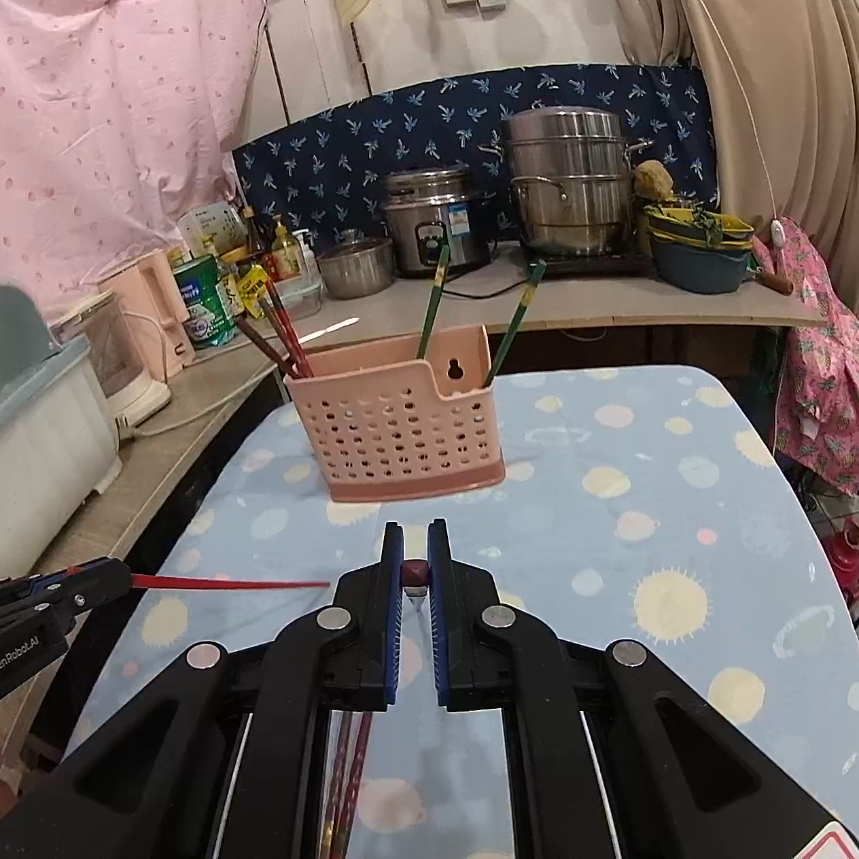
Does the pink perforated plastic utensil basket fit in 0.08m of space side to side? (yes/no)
No
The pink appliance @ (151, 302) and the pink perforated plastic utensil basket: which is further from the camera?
The pink appliance
